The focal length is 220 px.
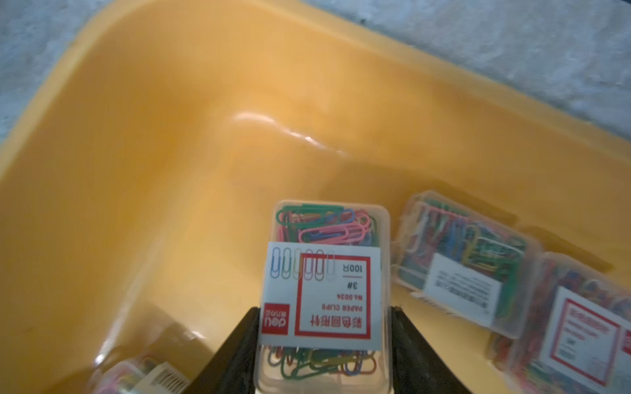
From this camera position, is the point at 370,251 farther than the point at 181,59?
No

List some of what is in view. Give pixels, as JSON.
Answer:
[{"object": "yellow storage box", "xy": [153, 102]}]

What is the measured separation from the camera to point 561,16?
15.9cm

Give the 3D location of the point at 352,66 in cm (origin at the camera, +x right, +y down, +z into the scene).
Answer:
(1.2, -4.6, 8.5)

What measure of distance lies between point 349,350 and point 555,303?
109 mm

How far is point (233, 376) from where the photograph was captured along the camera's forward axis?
0.218ft

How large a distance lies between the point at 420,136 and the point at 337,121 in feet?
0.145

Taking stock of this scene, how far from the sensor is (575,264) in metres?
0.114

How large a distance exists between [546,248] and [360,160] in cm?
11.5

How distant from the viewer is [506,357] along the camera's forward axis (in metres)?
0.113

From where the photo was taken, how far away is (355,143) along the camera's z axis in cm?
13.4

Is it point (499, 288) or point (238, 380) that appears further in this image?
point (499, 288)

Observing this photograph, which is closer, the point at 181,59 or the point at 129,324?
the point at 181,59

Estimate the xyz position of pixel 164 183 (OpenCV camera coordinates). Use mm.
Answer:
(-96, -7, 137)

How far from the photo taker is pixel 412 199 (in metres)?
0.124

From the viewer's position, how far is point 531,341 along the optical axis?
107 millimetres

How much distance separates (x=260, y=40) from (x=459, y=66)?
0.137 meters

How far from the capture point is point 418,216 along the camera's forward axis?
4.57 inches
